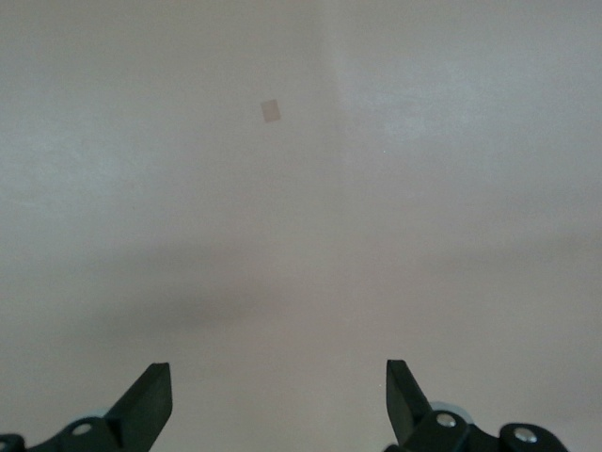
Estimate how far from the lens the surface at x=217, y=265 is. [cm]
56.2 cm

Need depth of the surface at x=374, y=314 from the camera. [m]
0.583 m

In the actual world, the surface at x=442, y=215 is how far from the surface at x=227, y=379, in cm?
43.1 cm

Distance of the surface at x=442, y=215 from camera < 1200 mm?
yes

